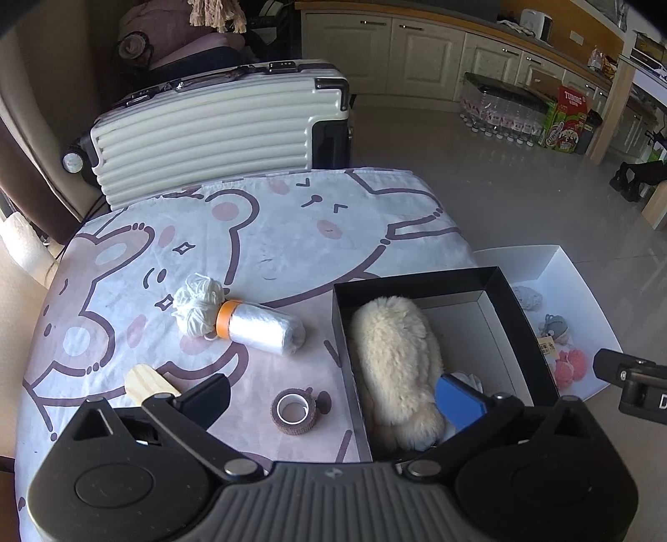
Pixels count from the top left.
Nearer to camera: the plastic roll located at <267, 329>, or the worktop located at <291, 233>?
The plastic roll
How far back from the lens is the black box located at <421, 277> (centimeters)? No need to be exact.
~32 centimeters
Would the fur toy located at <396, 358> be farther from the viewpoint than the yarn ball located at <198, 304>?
No
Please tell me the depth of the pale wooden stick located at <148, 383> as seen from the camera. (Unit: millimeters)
~283 millimeters
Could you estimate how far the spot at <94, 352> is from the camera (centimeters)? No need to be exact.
~32 centimeters
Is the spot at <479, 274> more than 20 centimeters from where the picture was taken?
Yes
